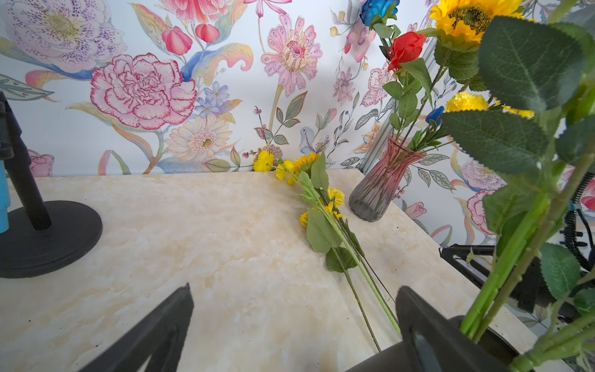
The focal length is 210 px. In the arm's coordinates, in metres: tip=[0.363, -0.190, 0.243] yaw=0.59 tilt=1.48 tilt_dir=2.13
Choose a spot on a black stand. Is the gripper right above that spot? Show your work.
Black stand: at (48, 238)
Where the gripper would land: below the picture
Gap right in the picture ≈ -0.265 m
Gap up in the picture ≈ 0.139 m
Picture right, in the arm's axes = (cos(yaw), sin(yaw)) = (cos(0.59), sin(0.59)) = (0.831, 0.556)
Picture up, in the arm's axes = (-sin(yaw), cos(yaw)) = (-0.556, 0.831)
Move = gap right × picture right + gap up × picture up = -0.265 × (0.831, 0.556) + 0.139 × (-0.556, 0.831) = (-0.297, -0.032) m
Target = tip + move = (0.363, -0.190) + (-0.297, -0.032) = (0.066, -0.222) m
Distance to move = √((-0.297)² + (-0.032)²) = 0.299 m
Lined up (within 0.02 m)? 0.299 ≥ 0.02, so no
